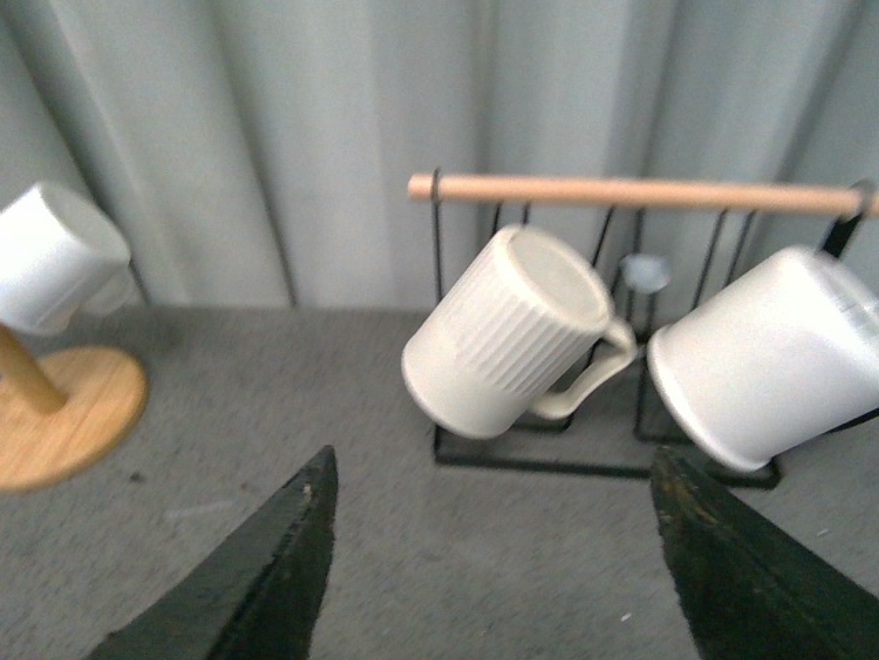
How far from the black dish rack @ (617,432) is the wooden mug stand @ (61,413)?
roughly 41.0 cm
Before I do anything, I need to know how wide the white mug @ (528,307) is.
roughly 11.9 cm
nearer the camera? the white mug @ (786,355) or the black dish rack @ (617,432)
the white mug
